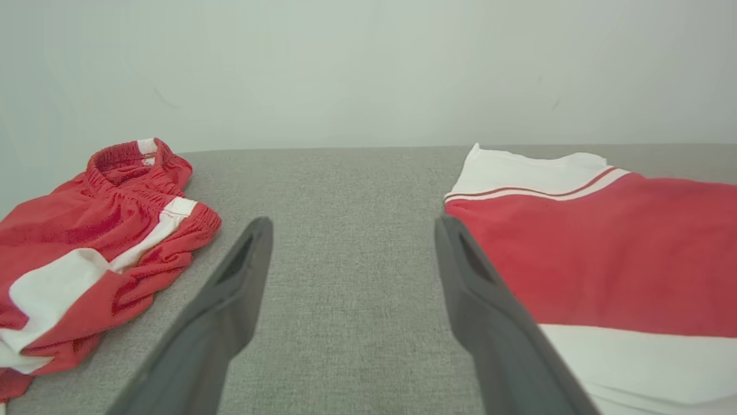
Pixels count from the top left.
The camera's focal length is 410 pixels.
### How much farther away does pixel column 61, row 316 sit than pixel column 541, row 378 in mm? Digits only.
131

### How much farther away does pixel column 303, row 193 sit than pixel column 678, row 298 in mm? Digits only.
124

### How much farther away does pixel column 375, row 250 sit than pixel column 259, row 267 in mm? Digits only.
191

